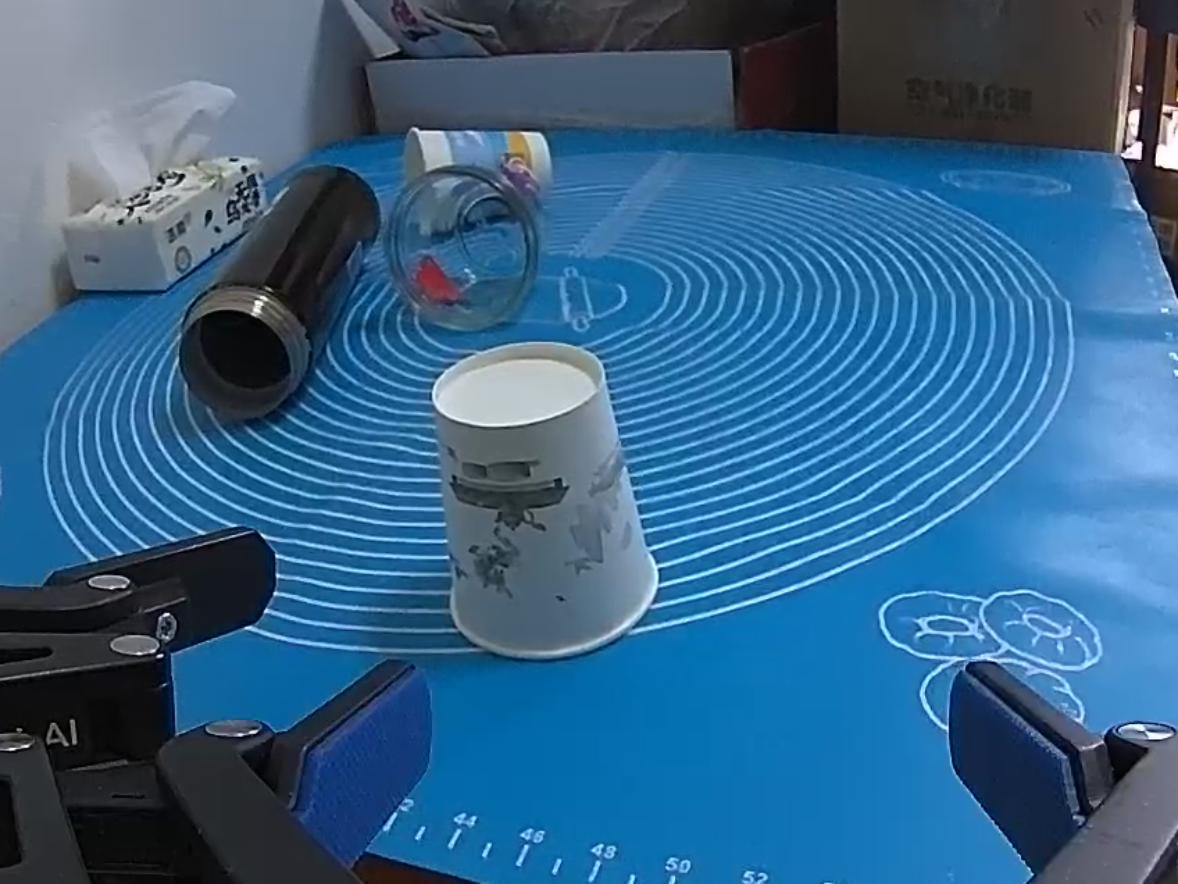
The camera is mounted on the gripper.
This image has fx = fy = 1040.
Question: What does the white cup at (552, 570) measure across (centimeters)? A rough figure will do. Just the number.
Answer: 6

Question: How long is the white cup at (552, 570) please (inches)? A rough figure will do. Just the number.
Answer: 4

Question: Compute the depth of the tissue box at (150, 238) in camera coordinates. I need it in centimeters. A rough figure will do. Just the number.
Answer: 58

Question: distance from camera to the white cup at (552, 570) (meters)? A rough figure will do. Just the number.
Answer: 0.30

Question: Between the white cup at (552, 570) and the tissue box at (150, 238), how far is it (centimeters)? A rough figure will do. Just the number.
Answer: 45

